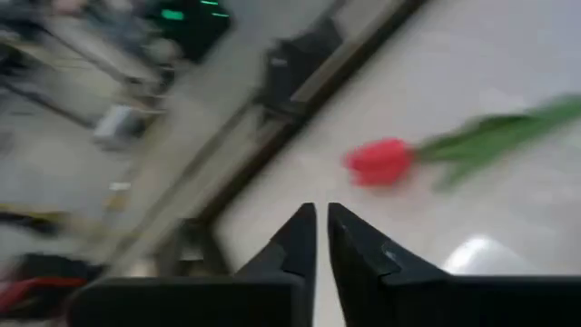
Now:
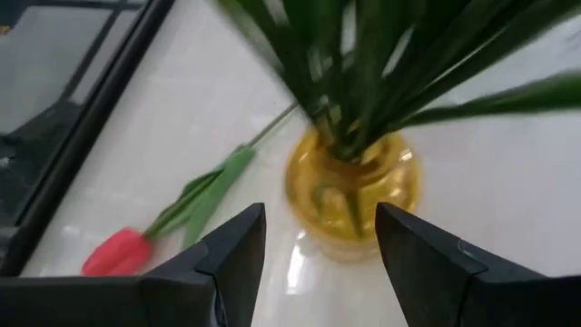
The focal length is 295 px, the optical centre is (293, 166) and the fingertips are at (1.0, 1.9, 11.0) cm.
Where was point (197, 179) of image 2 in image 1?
[489, 116]
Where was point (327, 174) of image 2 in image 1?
out of view
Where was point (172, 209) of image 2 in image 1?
[444, 137]
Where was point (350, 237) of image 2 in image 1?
out of view
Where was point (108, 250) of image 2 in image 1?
[369, 153]
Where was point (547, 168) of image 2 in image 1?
out of view
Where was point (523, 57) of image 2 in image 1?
out of view
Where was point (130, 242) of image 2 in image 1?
[392, 154]
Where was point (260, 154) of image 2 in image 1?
out of view
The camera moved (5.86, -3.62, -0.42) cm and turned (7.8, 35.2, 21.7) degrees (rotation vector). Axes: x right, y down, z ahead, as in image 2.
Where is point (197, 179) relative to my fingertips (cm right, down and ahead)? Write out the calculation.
Same point in image 1: (489, 116)
Lens distortion: small
Corrected for the turn = (489, 116) rotated by (-7.8, -35.2, -21.7) degrees = (268, 136)
Shift in x = 268 - 197 = 71 px
Pixels from centre = 268 - 293 = -25 px
Depth = (focal length * move right - pixels from centre * move ahead) / shift = (295 * 5.86 - (-25) * (-0.42)) / 71 = (1728.7 - 10.5) / 71 = 1718.2 / 71 = 24.2 cm
Right of the camera = (x - centre x) * depth / focal length = (197 - 293) * 24.2 / 295 = -7.9 cm
Down from the camera = (y - centre y) * depth / focal length = (179 - 166) * 24.2 / 295 = 1.1 cm
From the fingertips = (right, down, depth) - fingertips = (-7.9, 1.1, 24.2) - (1.0, 1.9, 11.0) = (-8.9, -0.8, 13.2) cm
Between the fingers? no
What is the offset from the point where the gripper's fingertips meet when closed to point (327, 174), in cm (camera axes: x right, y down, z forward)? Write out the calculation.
Same point in image 1: out of view, so can't triangulate
Depth by eye: about 11.7 cm
Right of the camera = (x - centre x) * depth / focal length = (327 - 293) * 11.7 / 295 = 1.3 cm
Down from the camera = (y - centre y) * depth / focal length = (174 - 166) * 11.7 / 295 = 0.3 cm
From the fingertips = (right, down, depth) - fingertips = (1.3, 0.3, 11.7) - (1.0, 1.9, 11.0) = (0.3, -1.6, 0.7) cm
Between the fingers? maybe
